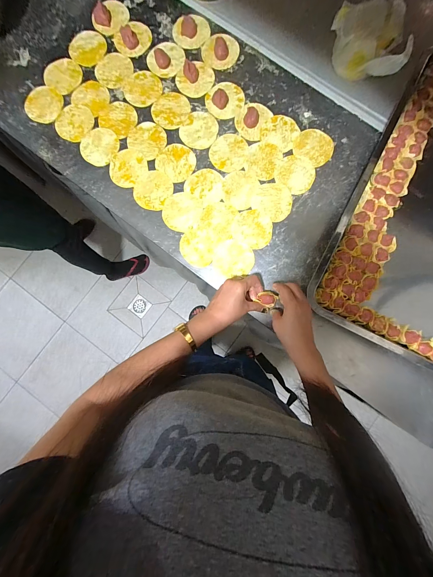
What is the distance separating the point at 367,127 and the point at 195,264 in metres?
0.469

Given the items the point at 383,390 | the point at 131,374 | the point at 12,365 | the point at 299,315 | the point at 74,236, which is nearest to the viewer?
the point at 131,374

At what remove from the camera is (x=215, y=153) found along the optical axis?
52.6 cm

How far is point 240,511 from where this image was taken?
14.4 centimetres

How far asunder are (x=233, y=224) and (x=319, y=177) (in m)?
0.210

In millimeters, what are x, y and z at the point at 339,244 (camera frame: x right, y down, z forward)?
(237, -84, 471)

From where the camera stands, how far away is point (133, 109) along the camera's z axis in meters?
0.535

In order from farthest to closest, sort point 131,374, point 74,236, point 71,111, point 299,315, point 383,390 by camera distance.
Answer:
point 74,236
point 71,111
point 383,390
point 299,315
point 131,374

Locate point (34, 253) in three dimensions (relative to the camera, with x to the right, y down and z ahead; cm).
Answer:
(-96.5, -18.5, 129.7)

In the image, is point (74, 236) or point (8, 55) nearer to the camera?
point (8, 55)

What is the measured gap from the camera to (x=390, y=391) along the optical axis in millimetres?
474

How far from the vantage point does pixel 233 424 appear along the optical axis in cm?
18.8

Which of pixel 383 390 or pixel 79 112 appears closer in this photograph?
pixel 383 390

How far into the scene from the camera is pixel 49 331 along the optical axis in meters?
1.303

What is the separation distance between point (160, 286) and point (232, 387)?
41.49 inches

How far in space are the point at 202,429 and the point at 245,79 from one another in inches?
26.41

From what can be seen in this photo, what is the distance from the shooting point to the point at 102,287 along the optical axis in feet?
4.253

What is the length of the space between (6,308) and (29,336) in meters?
0.196

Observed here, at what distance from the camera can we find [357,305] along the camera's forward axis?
18.00 inches

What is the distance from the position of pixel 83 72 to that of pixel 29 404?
147.5 centimetres

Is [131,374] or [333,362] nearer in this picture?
[131,374]

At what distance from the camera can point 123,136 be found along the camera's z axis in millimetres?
530

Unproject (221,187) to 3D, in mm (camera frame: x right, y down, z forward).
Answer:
(10, -213, 518)
